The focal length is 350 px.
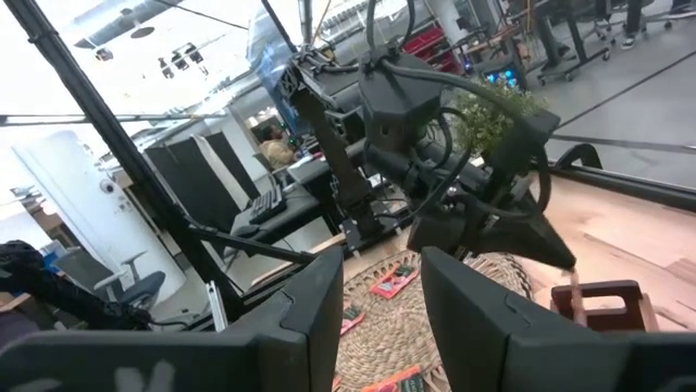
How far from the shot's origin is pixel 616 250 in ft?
1.43

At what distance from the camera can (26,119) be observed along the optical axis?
133.62 inches

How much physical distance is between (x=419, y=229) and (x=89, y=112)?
681mm

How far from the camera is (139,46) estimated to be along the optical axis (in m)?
3.81

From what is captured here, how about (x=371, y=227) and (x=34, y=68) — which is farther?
(x=34, y=68)

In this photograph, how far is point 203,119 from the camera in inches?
163.53

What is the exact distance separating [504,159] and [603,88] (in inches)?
163.82

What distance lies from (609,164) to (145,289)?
3779 millimetres

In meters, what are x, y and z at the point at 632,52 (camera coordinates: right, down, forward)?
(3.097, -1.584, 3.847)

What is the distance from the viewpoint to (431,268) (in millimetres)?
95

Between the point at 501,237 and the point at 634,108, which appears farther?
the point at 634,108

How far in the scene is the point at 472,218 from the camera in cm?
28.8

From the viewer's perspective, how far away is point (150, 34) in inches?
149.71

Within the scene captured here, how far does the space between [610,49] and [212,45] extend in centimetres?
450.2

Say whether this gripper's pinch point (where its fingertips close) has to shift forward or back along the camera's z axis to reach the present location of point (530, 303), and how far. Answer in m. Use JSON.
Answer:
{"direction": "back", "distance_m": 0.040}

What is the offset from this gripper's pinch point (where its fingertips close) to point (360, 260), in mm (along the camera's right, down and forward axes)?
(13, 117, 655)

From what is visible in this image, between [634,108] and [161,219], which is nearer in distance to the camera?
[161,219]

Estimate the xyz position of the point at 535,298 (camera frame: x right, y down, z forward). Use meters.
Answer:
(0.227, 0.123, 0.429)

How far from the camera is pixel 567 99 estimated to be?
12.388 feet

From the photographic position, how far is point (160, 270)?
348.2 centimetres

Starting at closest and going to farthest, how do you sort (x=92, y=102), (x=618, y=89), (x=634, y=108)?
(x=92, y=102) < (x=634, y=108) < (x=618, y=89)

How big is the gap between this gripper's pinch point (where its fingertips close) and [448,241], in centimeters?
17.4

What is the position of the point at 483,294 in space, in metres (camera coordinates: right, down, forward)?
(0.028, 0.020, 0.074)

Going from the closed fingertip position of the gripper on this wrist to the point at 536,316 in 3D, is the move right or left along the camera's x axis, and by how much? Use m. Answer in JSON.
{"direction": "right", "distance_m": 0.023}

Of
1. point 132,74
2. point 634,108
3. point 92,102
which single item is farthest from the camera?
point 132,74

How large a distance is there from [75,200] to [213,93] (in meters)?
1.79

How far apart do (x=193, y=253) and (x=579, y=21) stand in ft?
15.18
